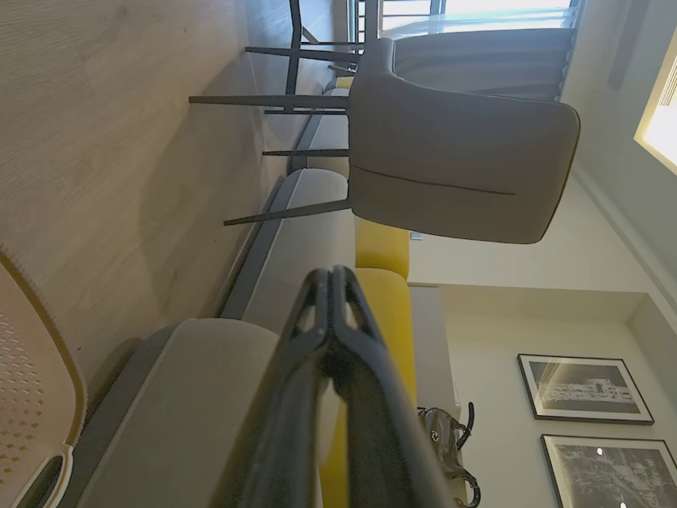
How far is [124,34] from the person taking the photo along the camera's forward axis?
728mm

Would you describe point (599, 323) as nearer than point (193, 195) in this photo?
No

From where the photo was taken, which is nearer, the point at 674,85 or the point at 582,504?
the point at 582,504

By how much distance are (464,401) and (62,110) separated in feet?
7.877

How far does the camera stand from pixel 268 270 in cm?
128.5

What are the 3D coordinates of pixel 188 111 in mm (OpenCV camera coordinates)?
(-385, -365, 983)

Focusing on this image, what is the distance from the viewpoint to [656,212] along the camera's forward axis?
2818 mm

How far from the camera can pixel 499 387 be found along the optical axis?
2.449 metres

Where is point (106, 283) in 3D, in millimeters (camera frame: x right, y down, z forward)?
(-429, 55, 730)

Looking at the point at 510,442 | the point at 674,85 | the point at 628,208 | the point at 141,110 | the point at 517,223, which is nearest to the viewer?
the point at 141,110

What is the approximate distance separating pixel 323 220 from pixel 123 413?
39.95 inches

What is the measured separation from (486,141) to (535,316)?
2.266m

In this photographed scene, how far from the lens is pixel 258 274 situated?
4.197 ft

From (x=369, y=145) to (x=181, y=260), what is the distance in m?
0.563

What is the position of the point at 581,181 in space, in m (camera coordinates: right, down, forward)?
(2.286, -0.686, 3.617)

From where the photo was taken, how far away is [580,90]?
3560 millimetres

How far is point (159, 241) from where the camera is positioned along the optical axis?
0.893 m

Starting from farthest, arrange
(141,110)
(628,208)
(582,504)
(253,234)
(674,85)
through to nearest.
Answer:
1. (628,208)
2. (674,85)
3. (582,504)
4. (253,234)
5. (141,110)

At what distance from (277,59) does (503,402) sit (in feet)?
7.407

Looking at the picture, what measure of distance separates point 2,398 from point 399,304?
5.849 feet

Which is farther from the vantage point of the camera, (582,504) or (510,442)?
(510,442)

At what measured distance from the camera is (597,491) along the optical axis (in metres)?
1.991

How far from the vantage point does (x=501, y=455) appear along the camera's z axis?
2152mm
